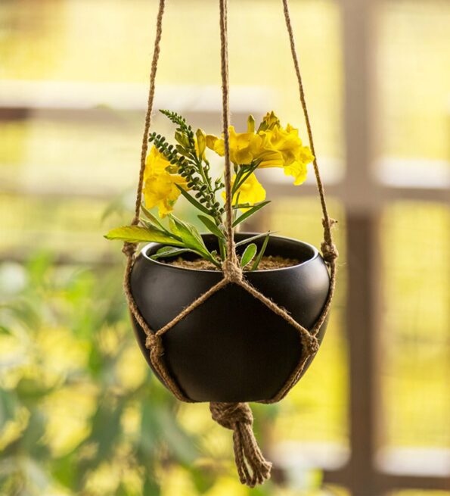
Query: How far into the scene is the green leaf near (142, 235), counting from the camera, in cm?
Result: approximately 98.0 centimeters
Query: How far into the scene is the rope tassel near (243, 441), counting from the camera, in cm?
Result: approximately 103.4 centimeters
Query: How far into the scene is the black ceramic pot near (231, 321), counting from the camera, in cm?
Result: approximately 95.6 centimeters
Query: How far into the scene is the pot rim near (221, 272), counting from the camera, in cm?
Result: approximately 95.8 centimeters
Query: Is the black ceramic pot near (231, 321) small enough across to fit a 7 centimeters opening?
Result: no
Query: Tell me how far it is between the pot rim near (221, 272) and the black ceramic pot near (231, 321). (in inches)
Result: approximately 1.5 inches
